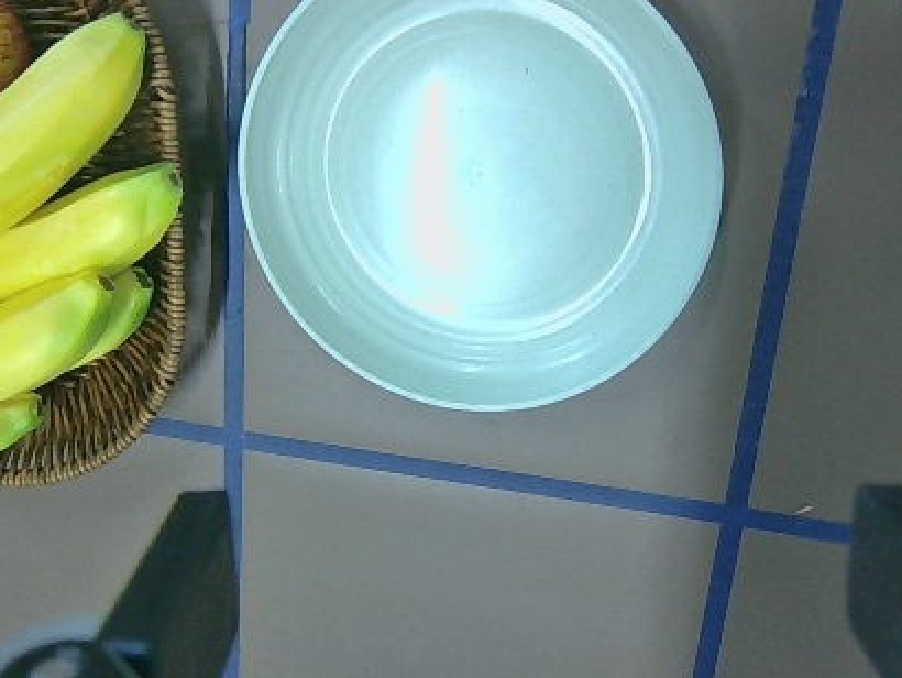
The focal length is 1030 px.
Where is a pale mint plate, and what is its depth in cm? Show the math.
Location: (480, 152)
Edges: (313, 337), (647, 3)
Size in the image = √((647 − 313)² + (337 − 3)²) = 472 px
Actual size ≈ 19.4 cm
Distance = focal length × actual size / size in the image = 1030 × 19.4 / 472 = 42.3 cm
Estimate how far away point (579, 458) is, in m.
0.469
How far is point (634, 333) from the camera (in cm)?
42.4
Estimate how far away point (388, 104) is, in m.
0.427
